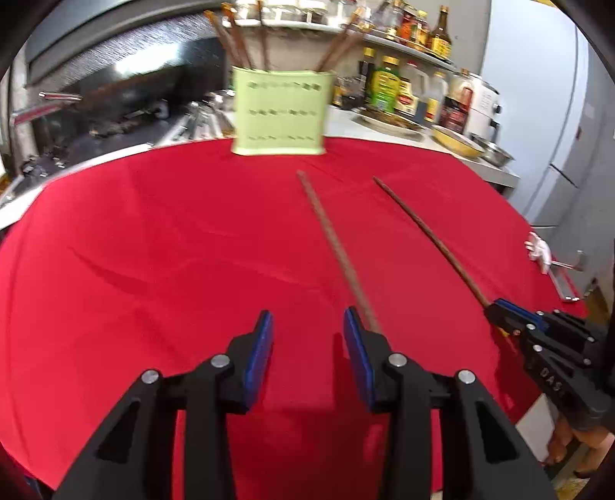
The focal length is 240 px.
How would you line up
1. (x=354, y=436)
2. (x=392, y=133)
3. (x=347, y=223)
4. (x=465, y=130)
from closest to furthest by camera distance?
(x=354, y=436) < (x=347, y=223) < (x=392, y=133) < (x=465, y=130)

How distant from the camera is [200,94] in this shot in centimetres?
61.9

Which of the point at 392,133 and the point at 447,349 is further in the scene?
the point at 392,133

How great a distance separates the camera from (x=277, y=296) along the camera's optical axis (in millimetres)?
162

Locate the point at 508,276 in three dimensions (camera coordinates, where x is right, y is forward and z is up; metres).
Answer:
(0.239, 0.206, -0.028)

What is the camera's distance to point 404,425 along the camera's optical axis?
0.046 m

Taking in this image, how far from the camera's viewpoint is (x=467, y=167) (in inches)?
17.90

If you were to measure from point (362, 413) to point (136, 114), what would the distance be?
0.720 m

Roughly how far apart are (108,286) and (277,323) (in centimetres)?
14.8

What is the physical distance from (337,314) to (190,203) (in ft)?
0.616

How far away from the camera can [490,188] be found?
393mm

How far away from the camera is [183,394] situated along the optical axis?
6.2cm

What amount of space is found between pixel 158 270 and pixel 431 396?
194 millimetres

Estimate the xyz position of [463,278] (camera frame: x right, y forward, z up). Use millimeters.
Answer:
(153, 195, -26)

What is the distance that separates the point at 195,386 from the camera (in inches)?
2.36

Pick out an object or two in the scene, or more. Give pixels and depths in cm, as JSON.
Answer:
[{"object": "loose chopstick", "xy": [334, 250], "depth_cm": 19.9}, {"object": "red cloth", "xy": [173, 250], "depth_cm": 18.1}]

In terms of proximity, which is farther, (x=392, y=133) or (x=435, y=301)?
(x=392, y=133)

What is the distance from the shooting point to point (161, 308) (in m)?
0.141
